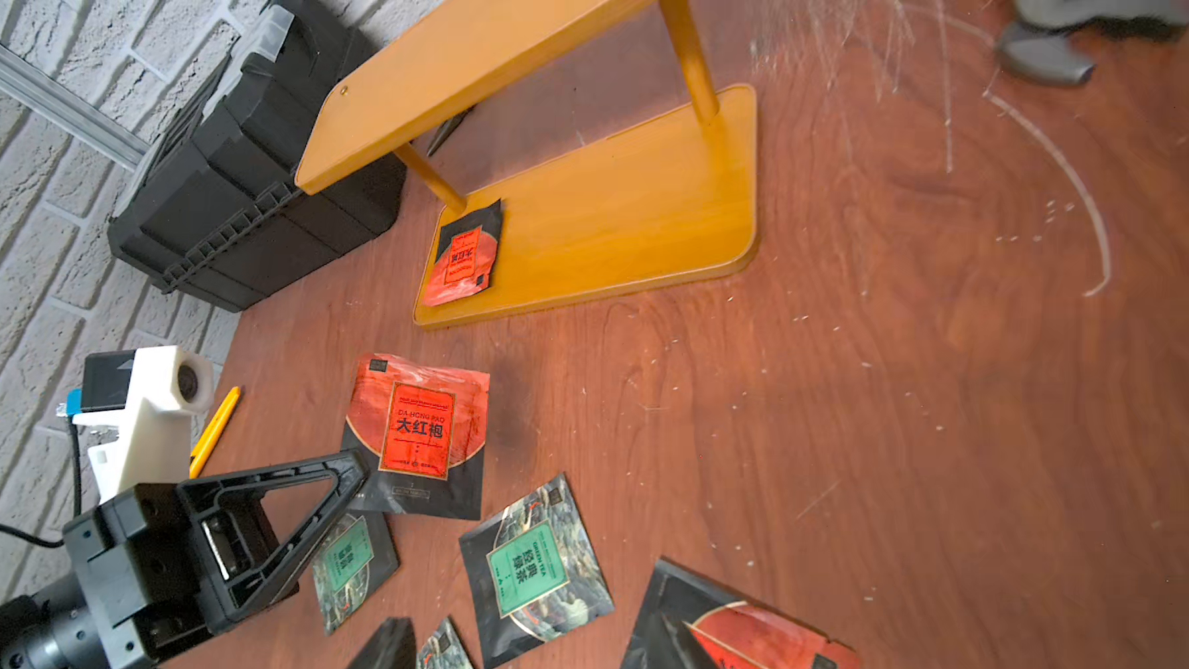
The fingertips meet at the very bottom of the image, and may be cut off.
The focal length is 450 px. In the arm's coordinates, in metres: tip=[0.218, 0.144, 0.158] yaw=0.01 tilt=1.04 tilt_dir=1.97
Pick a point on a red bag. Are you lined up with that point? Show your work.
Red bag: pixel (462, 258)
Where the gripper would land if it went straight down: (713, 637)
Offset right in the picture ≈ -0.170 m
Offset up in the picture ≈ 0.286 m
Picture right, in the arm's axes = (cos(yaw), sin(yaw)) = (cos(0.01), sin(0.01)) = (1.000, 0.010)
Picture up, in the arm's axes = (-sin(yaw), cos(yaw)) = (-0.010, 1.000)
Move = offset right × picture right + offset up × picture up = -0.170 × (1.000, 0.010) + 0.286 × (-0.010, 1.000) = (-0.173, 0.284) m
Target = tip + move = (0.218, 0.144) + (-0.173, 0.284) = (0.045, 0.428) m
Length of the move = √((-0.173)² + 0.284²) = 0.333 m
Lined up (within 0.02 m)? 0.333 ≥ 0.02, so no
